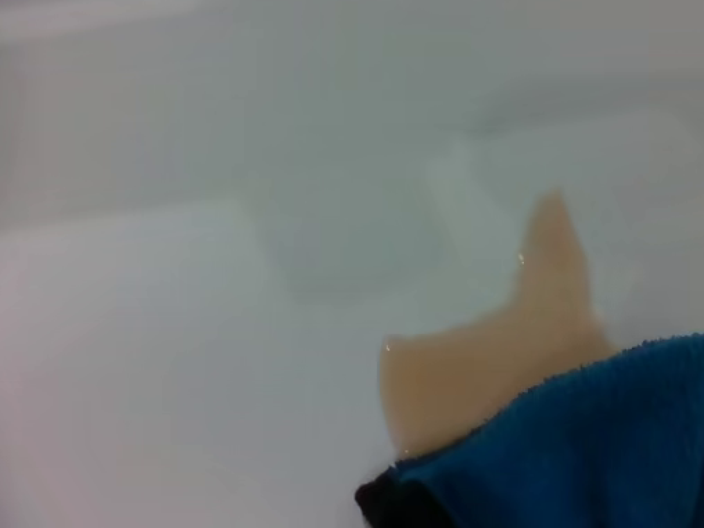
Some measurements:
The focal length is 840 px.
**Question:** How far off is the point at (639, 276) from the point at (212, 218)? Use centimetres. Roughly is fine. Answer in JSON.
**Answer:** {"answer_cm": 13}

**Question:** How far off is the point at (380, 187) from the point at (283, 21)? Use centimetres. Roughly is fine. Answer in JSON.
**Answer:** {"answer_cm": 6}

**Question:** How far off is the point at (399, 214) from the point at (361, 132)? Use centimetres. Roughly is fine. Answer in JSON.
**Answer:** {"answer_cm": 3}

